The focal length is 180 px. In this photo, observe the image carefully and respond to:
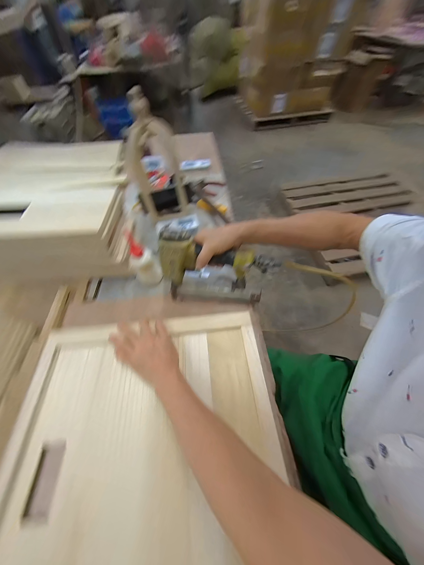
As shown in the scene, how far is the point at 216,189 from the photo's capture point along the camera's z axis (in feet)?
2.342

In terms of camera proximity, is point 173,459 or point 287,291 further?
point 287,291

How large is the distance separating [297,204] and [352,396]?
1.683 meters

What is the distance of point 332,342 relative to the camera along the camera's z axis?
1043mm

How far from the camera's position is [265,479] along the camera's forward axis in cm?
18.8

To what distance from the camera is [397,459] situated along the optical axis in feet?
0.589

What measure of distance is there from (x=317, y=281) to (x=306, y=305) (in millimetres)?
201

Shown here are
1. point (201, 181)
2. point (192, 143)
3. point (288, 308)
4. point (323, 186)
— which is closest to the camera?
point (201, 181)

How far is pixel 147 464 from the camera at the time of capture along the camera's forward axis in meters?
0.311

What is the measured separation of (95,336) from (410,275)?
0.556 meters

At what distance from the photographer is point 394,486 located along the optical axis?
17.9 centimetres

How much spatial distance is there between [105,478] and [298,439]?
34.4cm

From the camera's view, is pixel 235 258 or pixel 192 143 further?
pixel 192 143

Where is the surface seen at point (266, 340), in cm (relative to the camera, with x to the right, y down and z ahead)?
(31.9, 33.6, 107.8)

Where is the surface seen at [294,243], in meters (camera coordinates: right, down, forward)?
(0.167, -0.078, 0.371)

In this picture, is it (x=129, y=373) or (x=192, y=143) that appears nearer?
(x=129, y=373)

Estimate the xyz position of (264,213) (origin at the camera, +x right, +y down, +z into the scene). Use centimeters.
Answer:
(48.4, -63.1, 169.0)

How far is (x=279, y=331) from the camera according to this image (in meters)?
1.091

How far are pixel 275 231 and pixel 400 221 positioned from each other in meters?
0.175

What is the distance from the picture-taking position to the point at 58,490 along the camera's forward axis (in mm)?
289

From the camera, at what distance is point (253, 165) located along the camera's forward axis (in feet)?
7.164

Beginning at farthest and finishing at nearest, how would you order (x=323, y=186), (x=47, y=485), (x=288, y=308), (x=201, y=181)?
1. (x=323, y=186)
2. (x=288, y=308)
3. (x=201, y=181)
4. (x=47, y=485)

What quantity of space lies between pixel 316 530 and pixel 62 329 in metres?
0.508
